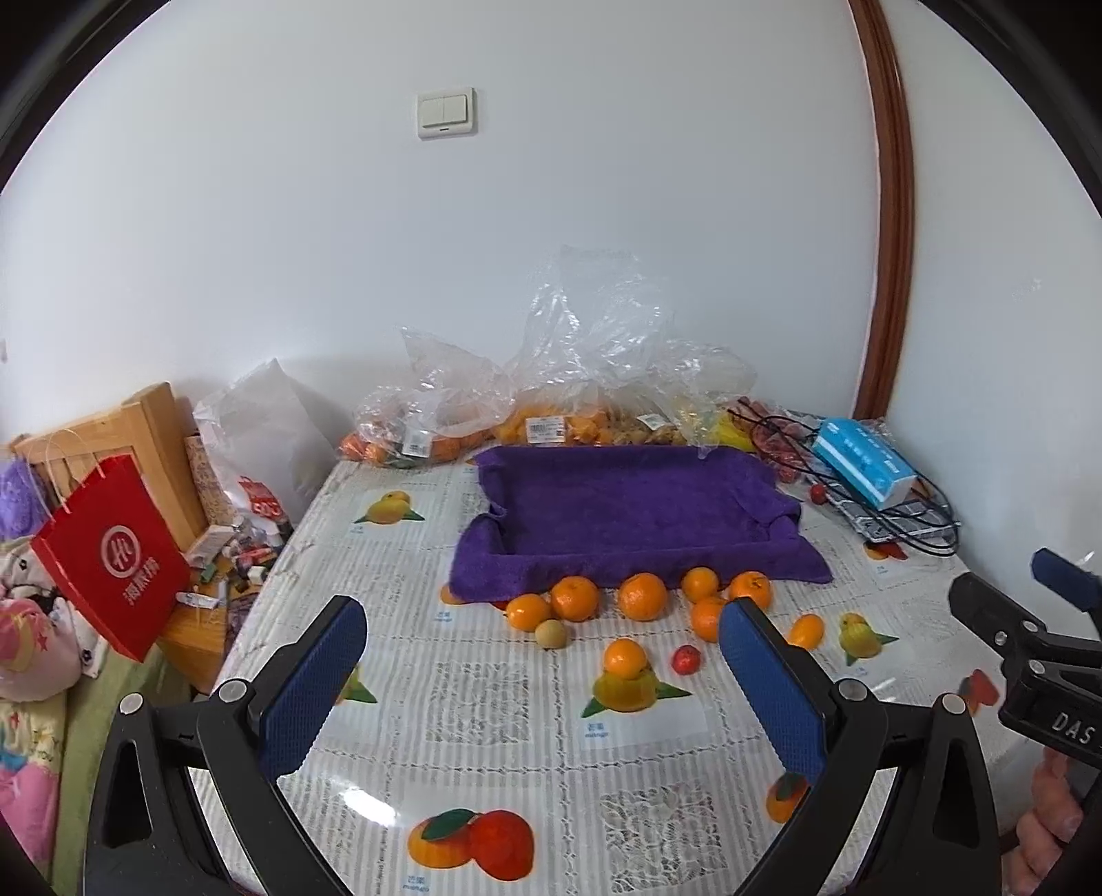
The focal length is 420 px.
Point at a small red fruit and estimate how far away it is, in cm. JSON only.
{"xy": [687, 657], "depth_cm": 30.1}
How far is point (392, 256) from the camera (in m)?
0.568
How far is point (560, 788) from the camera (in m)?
0.228
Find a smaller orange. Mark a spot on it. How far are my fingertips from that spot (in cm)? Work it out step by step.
Where the fingertips would meet: pixel (543, 587), depth ~ 13.1 cm
Smaller orange: pixel (525, 611), depth ~ 33.9 cm
Ahead = object depth - fingertip depth = 33.9 - 13.1 = 20.8 cm
Right of the fingertips ~ -1.5 cm
Down from the fingertips ~ 7.6 cm
Distance = sqrt(ahead**2 + right**2 + down**2) = sqrt(20.8**2 + (-1.5)**2 + 7.6**2) = 22.2 cm
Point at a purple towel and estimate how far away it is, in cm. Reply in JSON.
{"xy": [603, 515], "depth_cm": 48.0}
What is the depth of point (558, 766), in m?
0.243
